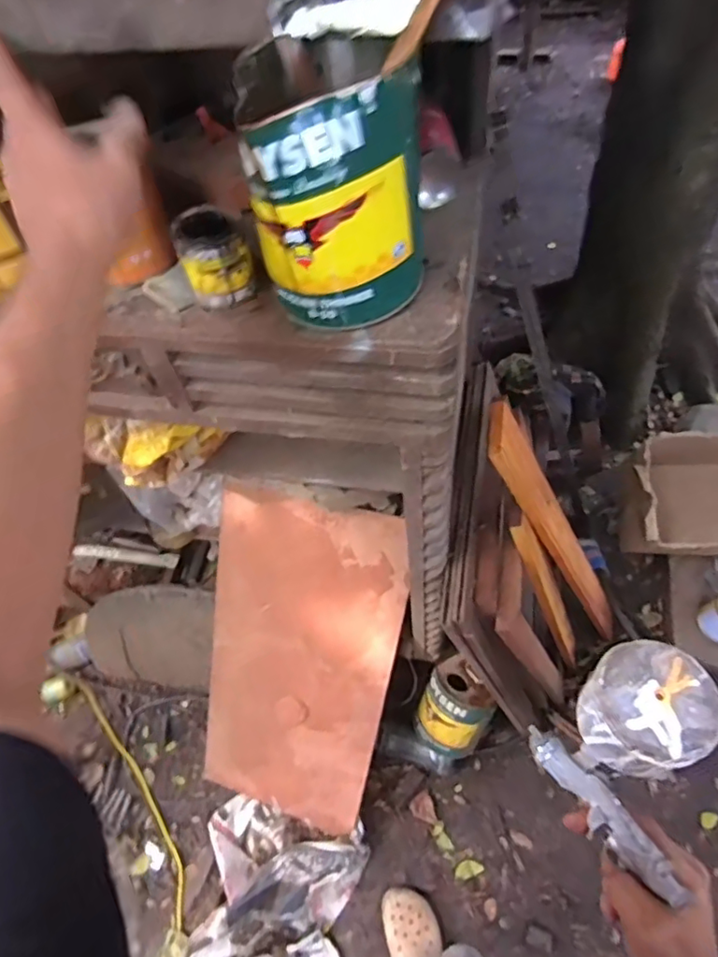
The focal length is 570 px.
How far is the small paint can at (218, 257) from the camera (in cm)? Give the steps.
Edges: (192, 207), (236, 305)
Physical size ≈ 11.1 cm
Apparent size = √((236 − 192)² + (305 − 207)²) = 107 px
Distance from the camera = focal length × physical size / apparent size = 570 × 11.1 / 107 = 59.1 cm
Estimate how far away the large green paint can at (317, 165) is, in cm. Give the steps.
Edges: (325, 37), (332, 330)
Physical size ≈ 26.7 cm
Apparent size = √((332 − 325)² + (330 − 37)²) = 293 px
Distance from the camera = focal length × physical size / apparent size = 570 × 26.7 / 293 = 51.9 cm
